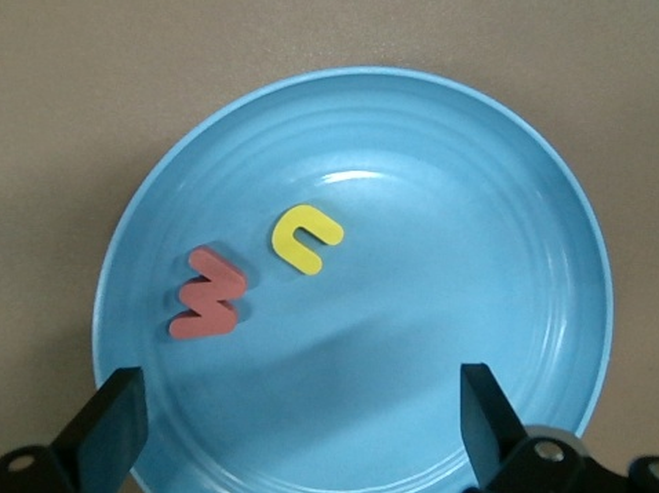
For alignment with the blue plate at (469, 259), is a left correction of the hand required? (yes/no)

no

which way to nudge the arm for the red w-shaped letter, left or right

left

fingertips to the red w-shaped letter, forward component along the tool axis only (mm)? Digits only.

42

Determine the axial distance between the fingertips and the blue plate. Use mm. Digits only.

60

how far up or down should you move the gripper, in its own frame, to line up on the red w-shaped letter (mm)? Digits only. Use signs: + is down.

-15

